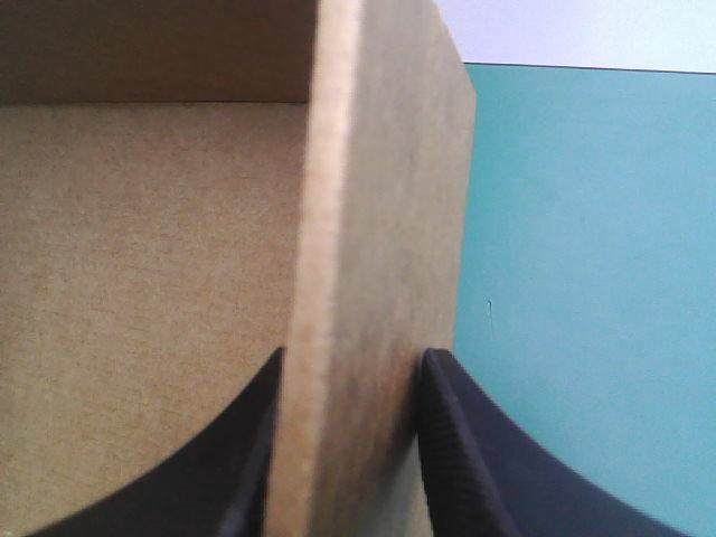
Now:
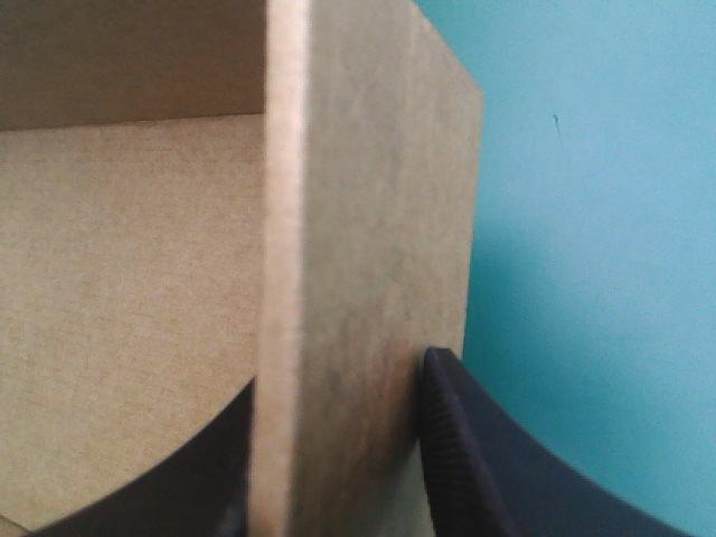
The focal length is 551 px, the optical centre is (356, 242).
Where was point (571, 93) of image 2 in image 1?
[500, 288]
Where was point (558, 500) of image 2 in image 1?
on the gripper
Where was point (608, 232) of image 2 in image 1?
[512, 389]
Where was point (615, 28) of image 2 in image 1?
[534, 251]
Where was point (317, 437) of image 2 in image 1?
moved
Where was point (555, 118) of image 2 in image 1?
[488, 302]
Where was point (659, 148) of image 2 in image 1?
[552, 336]
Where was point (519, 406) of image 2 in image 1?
hidden
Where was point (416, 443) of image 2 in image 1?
moved
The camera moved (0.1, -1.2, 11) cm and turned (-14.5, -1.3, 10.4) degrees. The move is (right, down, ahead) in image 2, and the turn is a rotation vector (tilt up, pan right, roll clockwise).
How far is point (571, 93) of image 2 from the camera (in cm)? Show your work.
Match in image 1: (500, 288)
Lens distortion: small
Corrected for the turn = (500, 288) rotated by (14.5, 1.3, -10.4) degrees = (509, 119)
Disparity in x = 509 - 571 = -62 px
Pixels from centre = 509 - 356 = 153 px
Depth = (focal length · move right - pixels from centre · move ahead) / disparity = (551 · 0.1 - 153 · 11) / (-62) = (55.1 - 1683) / (-62) = -1627.9 / (-62) = 26.3 cm
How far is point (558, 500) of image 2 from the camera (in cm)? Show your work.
Match in image 1: it moves with the camera, so can't triangulate
Depth by eye ≈ 6.8 cm
